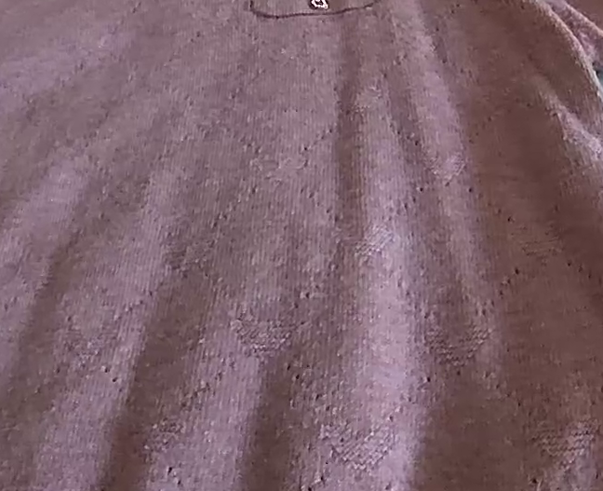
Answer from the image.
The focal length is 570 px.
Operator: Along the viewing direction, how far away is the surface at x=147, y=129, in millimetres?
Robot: 289 mm
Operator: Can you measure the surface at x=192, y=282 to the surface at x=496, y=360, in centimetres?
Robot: 12.4 cm
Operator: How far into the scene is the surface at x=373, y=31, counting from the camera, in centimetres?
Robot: 29.4 cm
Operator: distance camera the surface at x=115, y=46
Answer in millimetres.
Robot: 322 mm
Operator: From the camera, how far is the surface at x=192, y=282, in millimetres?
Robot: 234 mm
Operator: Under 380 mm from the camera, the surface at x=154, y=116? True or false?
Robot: True
